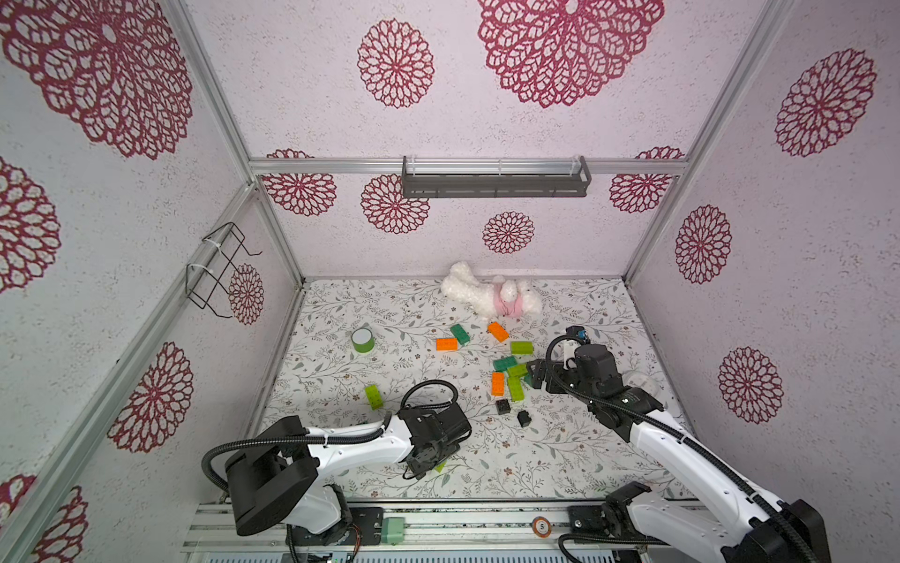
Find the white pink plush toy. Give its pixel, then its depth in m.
(498, 297), 1.047 m
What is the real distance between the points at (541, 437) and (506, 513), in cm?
19.5
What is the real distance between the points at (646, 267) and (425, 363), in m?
0.824
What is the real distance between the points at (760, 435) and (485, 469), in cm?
60.9
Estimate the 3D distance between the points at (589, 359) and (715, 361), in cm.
50.8
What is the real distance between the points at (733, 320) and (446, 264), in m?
0.814
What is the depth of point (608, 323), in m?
1.117
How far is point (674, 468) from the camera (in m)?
0.506
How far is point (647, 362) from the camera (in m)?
1.025
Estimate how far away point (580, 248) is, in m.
1.200
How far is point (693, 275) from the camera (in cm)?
97.4
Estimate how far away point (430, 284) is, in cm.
122.7
